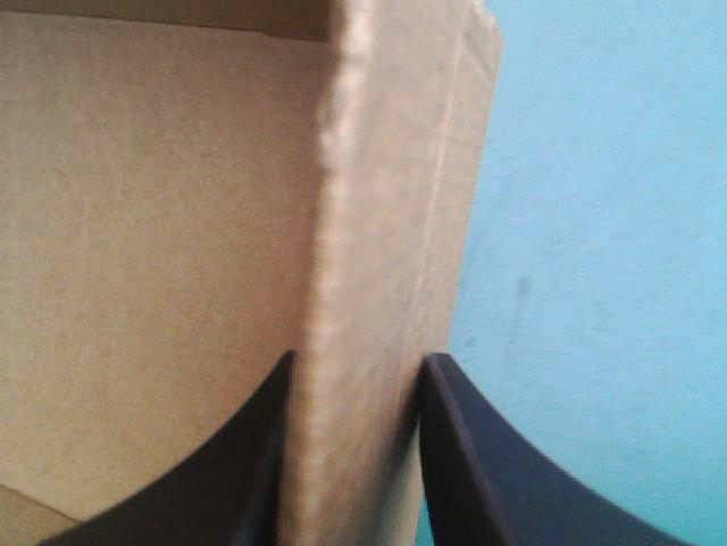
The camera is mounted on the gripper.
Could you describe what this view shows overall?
This is a close-up view dominated by a brown, box-like object with a blurry edge running down the middle. Two dark gripper fingers reach in from the bottom, one on each side of that edge. A plain blue surface fills the right side.

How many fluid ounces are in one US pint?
16 fluid ounces

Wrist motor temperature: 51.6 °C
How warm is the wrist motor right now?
The wrist motor is at 51.6 °C.

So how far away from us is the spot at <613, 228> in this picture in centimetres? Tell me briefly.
The depth of the spot at <613, 228> is 28.5 centimetres.

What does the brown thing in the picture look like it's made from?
Cardboard

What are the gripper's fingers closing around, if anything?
The edge of a cardboard wall or flap

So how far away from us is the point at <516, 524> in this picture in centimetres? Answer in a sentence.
From the viewpoint of this photo, the point at <516, 524> is 6.3 centimetres away.

